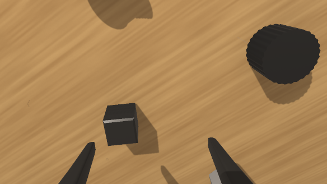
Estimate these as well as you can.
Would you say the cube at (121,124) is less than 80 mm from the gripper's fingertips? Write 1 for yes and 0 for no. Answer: 1
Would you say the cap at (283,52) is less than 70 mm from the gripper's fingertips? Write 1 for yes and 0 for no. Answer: 0
